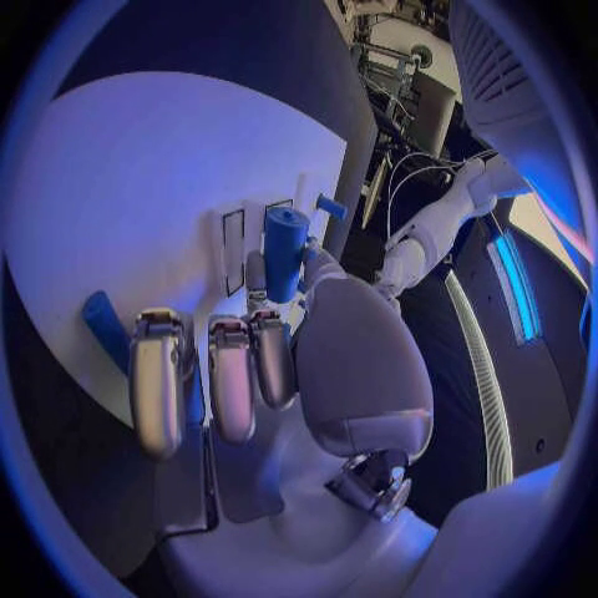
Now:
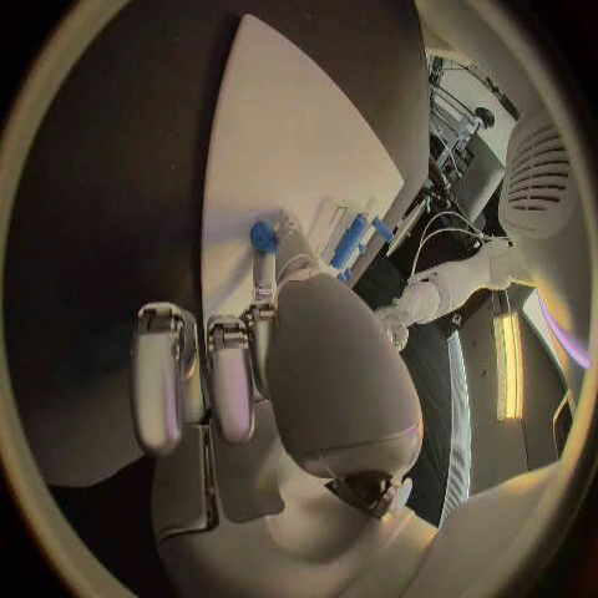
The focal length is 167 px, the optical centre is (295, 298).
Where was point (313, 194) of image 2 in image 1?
[179, 228]
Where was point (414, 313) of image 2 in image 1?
[400, 280]
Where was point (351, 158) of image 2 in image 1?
[226, 144]
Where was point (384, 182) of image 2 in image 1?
[313, 152]
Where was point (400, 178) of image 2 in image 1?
[338, 140]
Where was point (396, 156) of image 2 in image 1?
[318, 113]
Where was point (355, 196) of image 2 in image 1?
[268, 187]
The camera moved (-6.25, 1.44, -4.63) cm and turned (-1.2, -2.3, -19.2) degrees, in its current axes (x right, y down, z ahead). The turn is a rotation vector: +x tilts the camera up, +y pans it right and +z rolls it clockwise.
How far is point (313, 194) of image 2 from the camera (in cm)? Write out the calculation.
In image 1: (179, 228)
Lens distortion: too large to triangulate
Estimated depth ≈ 12.6 cm
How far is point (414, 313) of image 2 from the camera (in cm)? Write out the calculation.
In image 1: (400, 280)
Lens distortion: too large to triangulate
Estimated depth ≈ 36.9 cm
